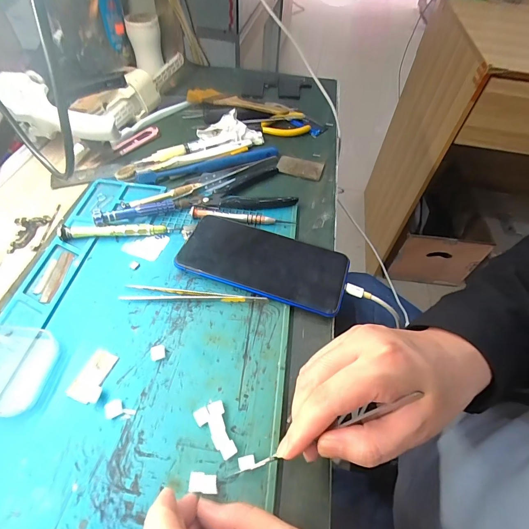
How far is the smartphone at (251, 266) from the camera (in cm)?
31.4
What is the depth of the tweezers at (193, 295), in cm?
29.4
